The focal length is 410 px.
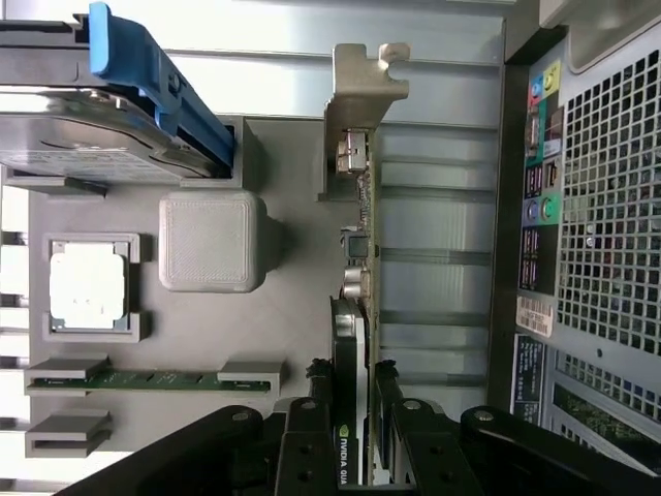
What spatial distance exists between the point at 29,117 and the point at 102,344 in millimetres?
180

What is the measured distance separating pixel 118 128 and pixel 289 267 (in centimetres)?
14.5

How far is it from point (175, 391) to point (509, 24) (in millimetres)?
286

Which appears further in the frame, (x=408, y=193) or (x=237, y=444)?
(x=408, y=193)

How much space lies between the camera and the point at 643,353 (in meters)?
0.148

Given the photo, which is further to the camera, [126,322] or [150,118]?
[126,322]

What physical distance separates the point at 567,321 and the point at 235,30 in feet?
0.830

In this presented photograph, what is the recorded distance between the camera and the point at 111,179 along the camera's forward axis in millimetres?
222

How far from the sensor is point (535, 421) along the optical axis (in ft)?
0.803

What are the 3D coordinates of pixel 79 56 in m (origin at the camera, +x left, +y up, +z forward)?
(0.063, 0.050, 0.101)

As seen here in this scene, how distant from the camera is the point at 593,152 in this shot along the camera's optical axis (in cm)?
18.1

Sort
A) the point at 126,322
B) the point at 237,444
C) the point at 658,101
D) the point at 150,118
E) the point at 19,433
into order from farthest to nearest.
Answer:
the point at 19,433, the point at 126,322, the point at 658,101, the point at 150,118, the point at 237,444

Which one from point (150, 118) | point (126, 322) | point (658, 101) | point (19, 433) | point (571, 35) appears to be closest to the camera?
point (150, 118)

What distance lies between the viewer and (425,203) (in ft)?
0.850

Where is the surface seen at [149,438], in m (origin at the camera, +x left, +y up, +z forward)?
(0.116, -0.119, 0.258)

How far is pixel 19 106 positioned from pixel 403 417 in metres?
0.130

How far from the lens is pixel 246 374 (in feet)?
0.765

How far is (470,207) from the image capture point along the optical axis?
258 millimetres

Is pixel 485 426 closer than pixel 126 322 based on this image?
Yes

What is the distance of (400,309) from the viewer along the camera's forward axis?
0.856 feet

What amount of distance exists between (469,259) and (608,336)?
0.334 feet

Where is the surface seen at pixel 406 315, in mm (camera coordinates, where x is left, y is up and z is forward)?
(-49, -40, 261)

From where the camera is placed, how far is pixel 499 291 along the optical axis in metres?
0.245
